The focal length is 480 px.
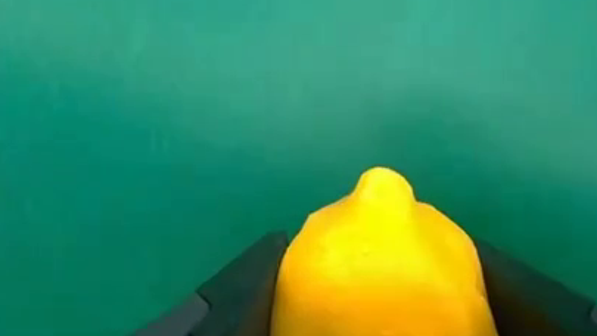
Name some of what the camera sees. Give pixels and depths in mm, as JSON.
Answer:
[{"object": "yellow lemon", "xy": [383, 310], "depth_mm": 73}]

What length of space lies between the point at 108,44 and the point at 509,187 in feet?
0.439

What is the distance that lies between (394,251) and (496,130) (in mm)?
75

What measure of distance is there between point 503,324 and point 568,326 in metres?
0.018

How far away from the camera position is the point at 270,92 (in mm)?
149

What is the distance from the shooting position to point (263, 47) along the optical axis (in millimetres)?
149

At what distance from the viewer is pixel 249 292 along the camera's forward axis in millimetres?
75

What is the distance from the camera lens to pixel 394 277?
0.243 ft

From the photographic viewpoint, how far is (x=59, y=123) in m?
0.168

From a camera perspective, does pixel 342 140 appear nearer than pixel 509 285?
No

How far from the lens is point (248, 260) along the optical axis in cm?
9.0

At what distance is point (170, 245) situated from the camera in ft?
0.528

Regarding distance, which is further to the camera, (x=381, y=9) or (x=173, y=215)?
(x=173, y=215)

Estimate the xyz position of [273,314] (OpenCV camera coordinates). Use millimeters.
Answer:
(-4, 25, 82)

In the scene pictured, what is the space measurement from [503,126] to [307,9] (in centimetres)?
6.7

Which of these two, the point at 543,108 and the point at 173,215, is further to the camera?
the point at 173,215

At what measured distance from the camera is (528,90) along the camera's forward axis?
0.428 ft

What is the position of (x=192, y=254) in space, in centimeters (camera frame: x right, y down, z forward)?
(-3.4, 2.8, 15.9)
